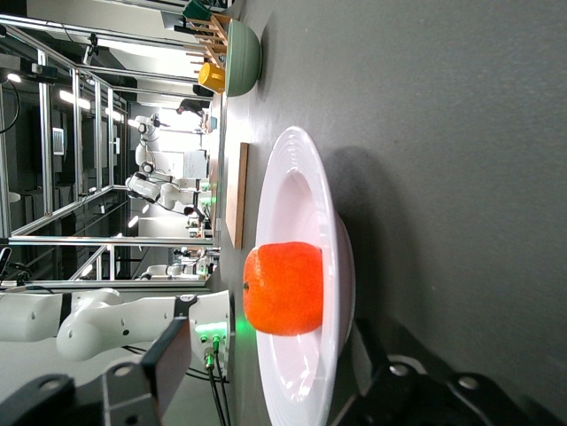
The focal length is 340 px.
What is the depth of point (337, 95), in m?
0.253
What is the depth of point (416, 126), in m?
0.156
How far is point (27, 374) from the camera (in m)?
0.866
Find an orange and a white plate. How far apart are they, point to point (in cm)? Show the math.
Orange: at (282, 293), depth ≈ 20.7 cm
White plate: at (298, 364), depth ≈ 25.6 cm
Difference across the image ≈ 6.6 cm
Depth difference = 25.6 - 20.7 = 4.9 cm
Total distance = √(difference across the image² + depth difference²) = √(6.6² + 4.9²) = 8.2 cm
